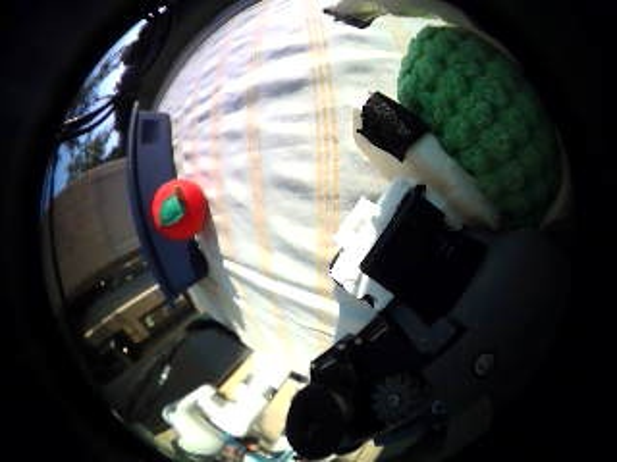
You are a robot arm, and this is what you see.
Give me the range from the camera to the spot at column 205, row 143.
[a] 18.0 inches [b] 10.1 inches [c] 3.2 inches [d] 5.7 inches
d

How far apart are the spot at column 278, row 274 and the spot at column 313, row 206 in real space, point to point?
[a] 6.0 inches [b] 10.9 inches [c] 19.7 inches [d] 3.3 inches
d

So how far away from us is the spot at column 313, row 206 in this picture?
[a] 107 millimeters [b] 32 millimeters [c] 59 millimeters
a

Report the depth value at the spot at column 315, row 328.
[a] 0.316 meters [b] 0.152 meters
b

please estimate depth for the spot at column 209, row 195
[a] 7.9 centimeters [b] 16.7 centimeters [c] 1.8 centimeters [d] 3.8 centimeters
b

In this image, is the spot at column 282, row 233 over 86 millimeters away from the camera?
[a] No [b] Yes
b

